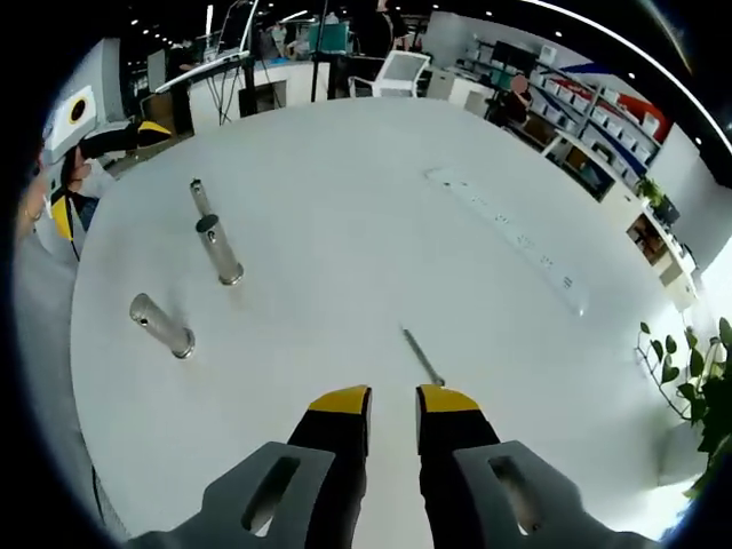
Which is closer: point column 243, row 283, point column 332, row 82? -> Point column 243, row 283
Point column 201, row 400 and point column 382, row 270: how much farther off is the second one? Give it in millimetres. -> 93 mm
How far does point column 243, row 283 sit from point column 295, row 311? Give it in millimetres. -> 57 mm
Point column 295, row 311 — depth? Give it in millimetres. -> 178 mm
